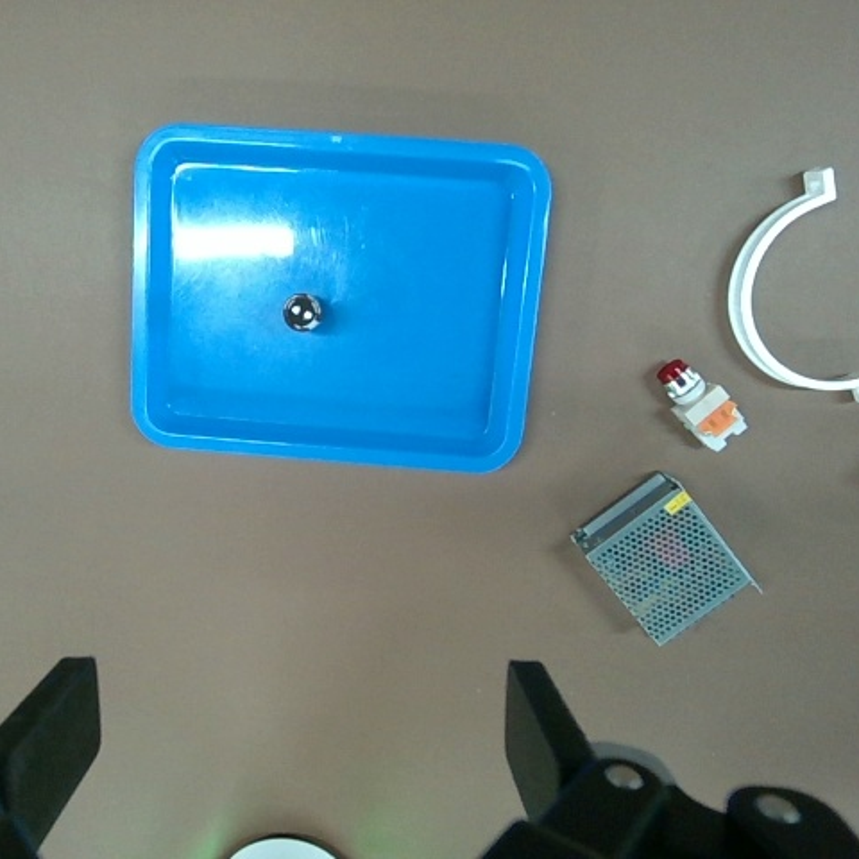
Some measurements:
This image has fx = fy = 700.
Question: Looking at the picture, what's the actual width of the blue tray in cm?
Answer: 33.2

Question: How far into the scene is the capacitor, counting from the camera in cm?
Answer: 54.9

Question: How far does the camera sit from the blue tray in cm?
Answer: 61.4

